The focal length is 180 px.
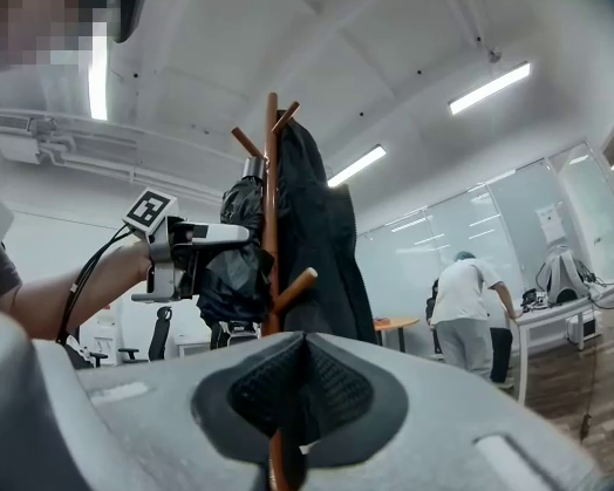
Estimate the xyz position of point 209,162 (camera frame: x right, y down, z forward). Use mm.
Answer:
(-1681, -1446, 2668)

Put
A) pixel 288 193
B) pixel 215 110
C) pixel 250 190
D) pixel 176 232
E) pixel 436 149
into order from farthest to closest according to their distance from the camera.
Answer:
pixel 436 149 → pixel 215 110 → pixel 288 193 → pixel 250 190 → pixel 176 232

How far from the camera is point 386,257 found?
319.4 centimetres

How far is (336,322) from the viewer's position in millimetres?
232

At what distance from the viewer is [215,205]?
290.5 centimetres

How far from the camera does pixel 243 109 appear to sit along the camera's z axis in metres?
2.25

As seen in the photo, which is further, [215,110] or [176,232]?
[215,110]

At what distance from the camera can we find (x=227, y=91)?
1.93 meters

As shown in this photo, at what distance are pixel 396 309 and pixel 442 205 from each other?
76.53 inches

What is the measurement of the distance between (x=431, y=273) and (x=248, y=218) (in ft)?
10.35

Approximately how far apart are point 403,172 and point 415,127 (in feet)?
2.78

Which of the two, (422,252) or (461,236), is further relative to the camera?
(422,252)

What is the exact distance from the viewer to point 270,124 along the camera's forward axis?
1.289ft

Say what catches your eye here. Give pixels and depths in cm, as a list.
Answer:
- stand [271,175]: 34.0 cm
- black coat [327,233]: 28.5 cm

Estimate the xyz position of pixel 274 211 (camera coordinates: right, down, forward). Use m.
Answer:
(-0.059, -0.063, 0.320)

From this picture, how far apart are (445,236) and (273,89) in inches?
134.32

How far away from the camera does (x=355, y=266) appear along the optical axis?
271 mm

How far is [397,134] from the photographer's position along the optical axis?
8.633 ft
